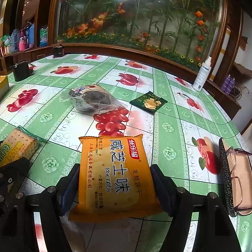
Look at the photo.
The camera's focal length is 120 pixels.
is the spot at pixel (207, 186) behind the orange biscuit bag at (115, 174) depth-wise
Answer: yes
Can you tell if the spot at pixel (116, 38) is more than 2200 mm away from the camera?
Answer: no
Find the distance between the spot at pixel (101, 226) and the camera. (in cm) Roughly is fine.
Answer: About 8 cm.
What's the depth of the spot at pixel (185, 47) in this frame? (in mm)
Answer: 957 mm from the camera.
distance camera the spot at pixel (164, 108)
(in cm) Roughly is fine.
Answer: 26 cm.
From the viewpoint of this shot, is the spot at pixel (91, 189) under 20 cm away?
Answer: yes
